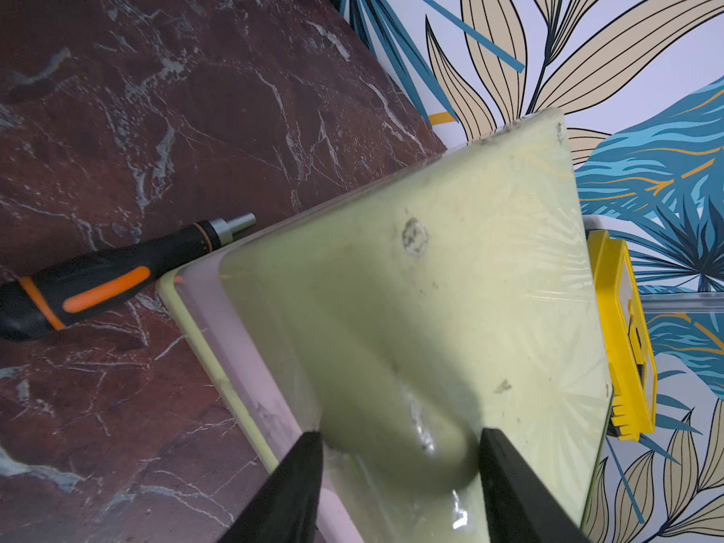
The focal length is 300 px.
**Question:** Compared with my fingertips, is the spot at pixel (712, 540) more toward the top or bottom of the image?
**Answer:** bottom

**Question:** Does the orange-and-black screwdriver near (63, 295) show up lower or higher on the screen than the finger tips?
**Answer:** higher

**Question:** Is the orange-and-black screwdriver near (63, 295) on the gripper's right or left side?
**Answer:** left

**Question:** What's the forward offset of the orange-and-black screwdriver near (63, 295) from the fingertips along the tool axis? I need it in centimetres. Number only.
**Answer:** 8.2

